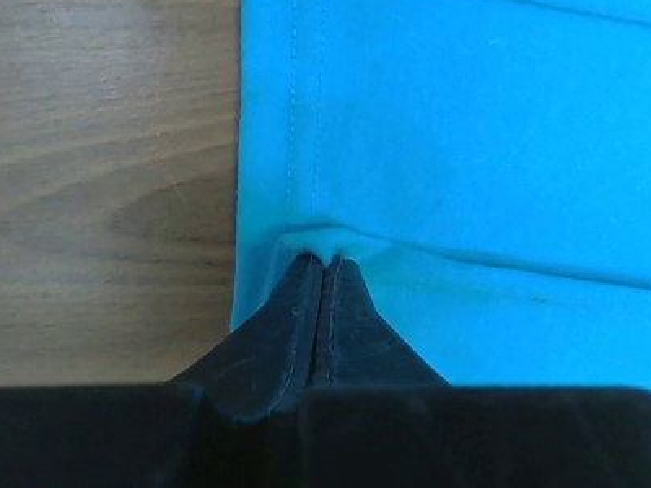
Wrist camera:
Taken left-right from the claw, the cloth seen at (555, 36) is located 5.4 centimeters to the right.
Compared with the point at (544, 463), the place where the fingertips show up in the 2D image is higher.
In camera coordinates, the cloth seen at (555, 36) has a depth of 15.0 centimeters.
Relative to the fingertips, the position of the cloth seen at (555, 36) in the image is higher.
